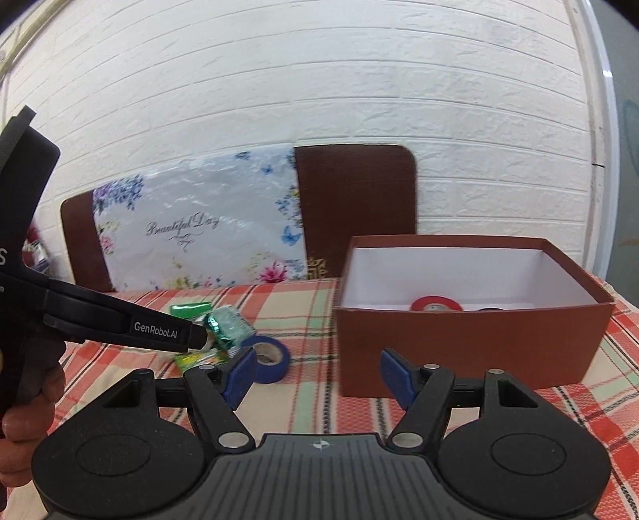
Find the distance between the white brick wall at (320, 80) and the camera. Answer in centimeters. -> around 44.1 centimeters
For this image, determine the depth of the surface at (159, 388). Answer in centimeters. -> around 7.9 centimeters
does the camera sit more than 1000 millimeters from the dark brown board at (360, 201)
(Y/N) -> N
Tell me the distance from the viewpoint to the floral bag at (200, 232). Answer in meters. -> around 0.530 meters
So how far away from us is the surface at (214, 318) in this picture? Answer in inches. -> around 12.7 inches
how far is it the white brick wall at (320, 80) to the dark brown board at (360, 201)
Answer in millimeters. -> around 236 millimeters
